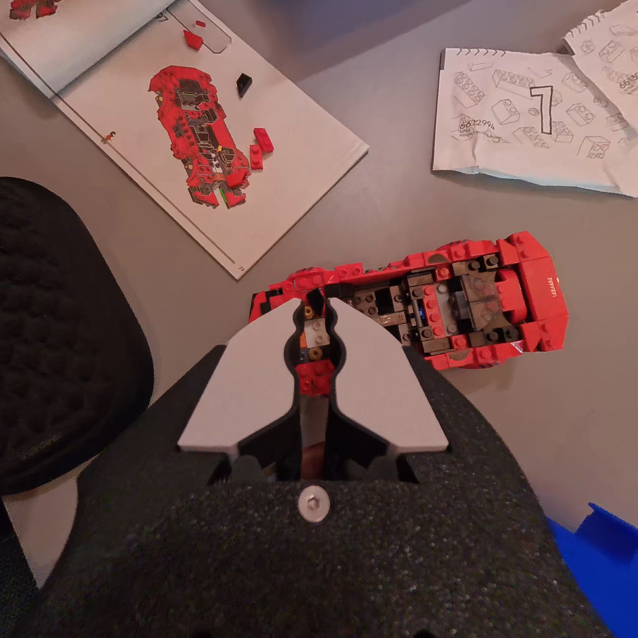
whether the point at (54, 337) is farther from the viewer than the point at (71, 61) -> no
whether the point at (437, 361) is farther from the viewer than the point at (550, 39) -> no
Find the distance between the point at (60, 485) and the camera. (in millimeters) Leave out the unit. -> 161
